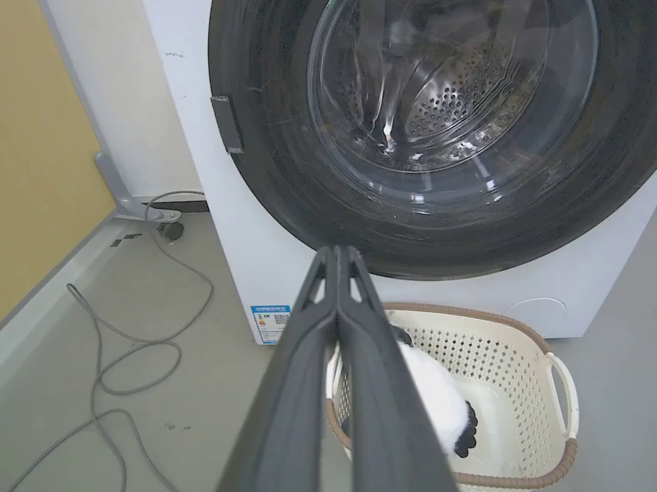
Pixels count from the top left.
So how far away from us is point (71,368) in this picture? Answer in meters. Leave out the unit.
0.747
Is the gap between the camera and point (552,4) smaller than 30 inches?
Yes.
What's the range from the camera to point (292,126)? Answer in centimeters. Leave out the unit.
39.9
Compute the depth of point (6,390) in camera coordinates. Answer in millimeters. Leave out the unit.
721
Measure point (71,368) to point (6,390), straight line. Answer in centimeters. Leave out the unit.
13.0
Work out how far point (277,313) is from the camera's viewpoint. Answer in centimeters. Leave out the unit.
62.3
